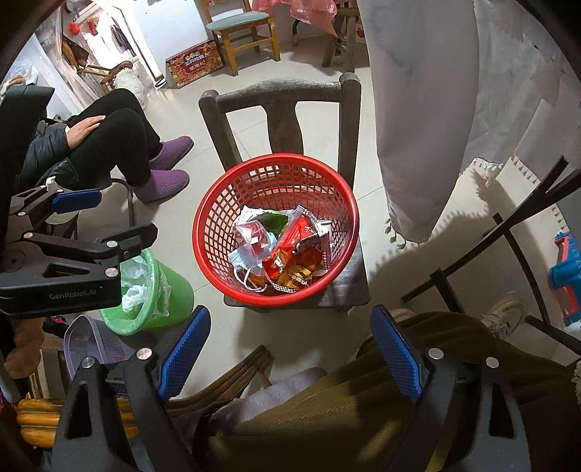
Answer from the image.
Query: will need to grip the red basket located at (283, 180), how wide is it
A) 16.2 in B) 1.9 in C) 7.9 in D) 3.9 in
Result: C)
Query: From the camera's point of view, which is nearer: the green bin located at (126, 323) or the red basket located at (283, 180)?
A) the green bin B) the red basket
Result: B)
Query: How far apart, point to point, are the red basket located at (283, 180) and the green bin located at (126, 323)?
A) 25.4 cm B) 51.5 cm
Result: B)
